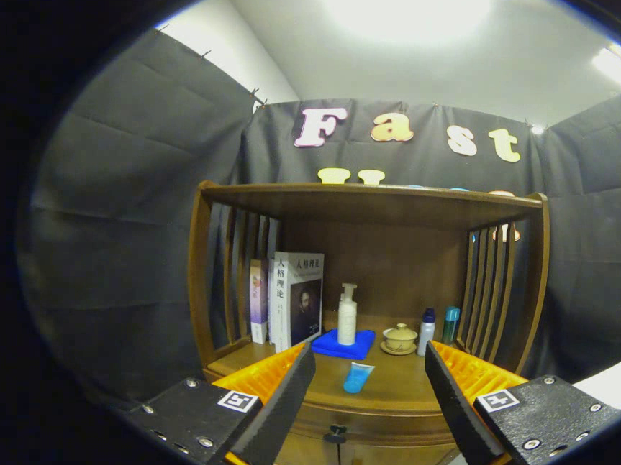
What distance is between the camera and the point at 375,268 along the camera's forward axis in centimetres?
62.0

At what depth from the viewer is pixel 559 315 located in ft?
1.740

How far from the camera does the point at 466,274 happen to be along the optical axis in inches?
20.22

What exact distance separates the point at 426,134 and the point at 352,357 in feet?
3.731

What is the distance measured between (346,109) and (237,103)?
0.659 m

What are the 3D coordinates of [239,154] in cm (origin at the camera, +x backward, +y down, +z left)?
(-119.0, -48.5, 40.7)

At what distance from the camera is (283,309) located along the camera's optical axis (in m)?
0.465

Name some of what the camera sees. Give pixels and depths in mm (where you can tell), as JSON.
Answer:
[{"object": "countertop", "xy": [399, 389], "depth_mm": 311}, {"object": "knob", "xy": [335, 432]}, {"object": "drawer", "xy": [373, 425]}, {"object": "tube", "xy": [357, 376], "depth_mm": 344}]

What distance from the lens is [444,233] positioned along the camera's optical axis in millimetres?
568

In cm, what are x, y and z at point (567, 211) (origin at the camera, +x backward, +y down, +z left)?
(-60.1, -15.1, -118.6)

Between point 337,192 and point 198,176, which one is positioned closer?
point 337,192

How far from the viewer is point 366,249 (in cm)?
63.3

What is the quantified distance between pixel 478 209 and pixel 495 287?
0.187 m

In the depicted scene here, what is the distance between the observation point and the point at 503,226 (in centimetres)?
35.8

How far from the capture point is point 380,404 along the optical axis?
0.883 ft

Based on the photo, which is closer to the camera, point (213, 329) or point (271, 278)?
point (271, 278)

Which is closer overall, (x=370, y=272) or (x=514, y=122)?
(x=370, y=272)

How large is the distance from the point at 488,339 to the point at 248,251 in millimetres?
566
